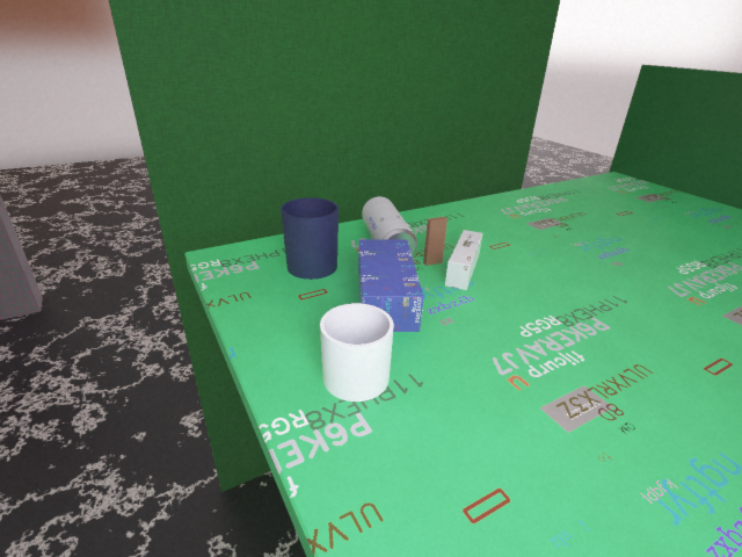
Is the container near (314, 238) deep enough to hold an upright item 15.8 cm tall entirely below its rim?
no

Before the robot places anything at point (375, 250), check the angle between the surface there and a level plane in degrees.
about 0 deg

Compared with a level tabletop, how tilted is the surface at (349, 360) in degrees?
about 89 deg

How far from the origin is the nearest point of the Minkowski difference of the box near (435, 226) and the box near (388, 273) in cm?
about 3.3 cm

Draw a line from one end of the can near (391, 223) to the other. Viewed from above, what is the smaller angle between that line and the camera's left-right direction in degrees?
about 78 deg

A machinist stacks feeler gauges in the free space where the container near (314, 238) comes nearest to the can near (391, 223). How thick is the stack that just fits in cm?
about 5.6 cm

